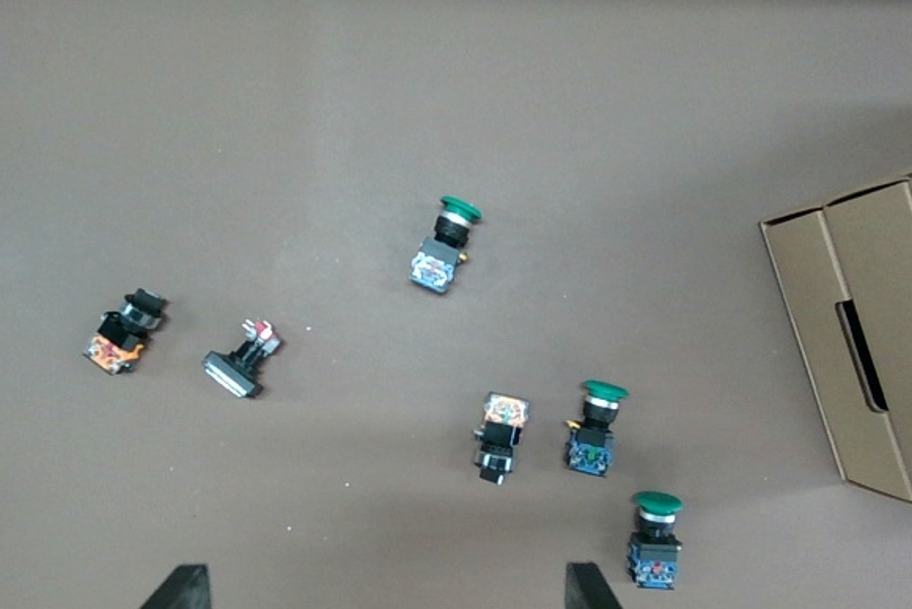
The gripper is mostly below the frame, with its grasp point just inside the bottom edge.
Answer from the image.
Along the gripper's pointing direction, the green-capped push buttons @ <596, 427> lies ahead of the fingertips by 359 mm.
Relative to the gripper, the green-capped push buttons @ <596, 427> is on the right.
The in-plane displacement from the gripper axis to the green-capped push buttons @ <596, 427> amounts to 160 mm to the right and 36 mm down.
